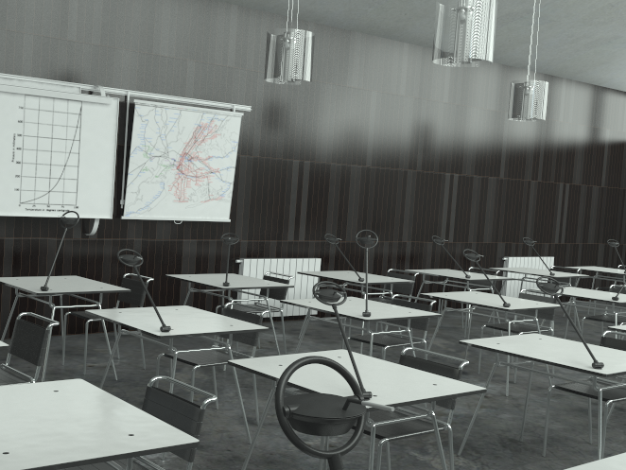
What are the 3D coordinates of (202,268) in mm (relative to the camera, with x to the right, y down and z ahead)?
(-1108, 332, 8405)

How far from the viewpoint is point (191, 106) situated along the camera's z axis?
8163 mm

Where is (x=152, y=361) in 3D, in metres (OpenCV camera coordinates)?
(-1.28, 1.01, 6.66)

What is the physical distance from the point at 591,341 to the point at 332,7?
448 centimetres

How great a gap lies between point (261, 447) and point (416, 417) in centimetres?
146

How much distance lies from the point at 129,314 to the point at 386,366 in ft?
5.71

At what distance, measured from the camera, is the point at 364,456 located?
461 cm

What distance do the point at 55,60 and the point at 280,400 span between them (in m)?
6.78

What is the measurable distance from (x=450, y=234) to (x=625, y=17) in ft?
10.9

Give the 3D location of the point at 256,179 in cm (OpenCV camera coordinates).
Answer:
(-59, -58, 873)

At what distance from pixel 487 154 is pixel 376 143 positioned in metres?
2.01

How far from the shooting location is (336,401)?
1122 millimetres

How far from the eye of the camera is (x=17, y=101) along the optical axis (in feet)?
22.5

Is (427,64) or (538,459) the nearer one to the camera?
(538,459)

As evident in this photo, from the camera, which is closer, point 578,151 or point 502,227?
point 502,227

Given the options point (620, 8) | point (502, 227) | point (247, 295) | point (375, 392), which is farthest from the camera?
point (502, 227)

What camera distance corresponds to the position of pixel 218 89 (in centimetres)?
835

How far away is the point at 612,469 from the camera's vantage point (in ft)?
8.28

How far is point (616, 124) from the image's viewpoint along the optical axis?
13.0 m

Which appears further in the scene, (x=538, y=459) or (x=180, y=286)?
(x=180, y=286)

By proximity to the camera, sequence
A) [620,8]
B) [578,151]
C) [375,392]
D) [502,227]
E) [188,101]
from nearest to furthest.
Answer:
[375,392], [188,101], [620,8], [502,227], [578,151]

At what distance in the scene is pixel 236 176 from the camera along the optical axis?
8561 millimetres

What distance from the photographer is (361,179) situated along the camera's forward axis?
9.67m
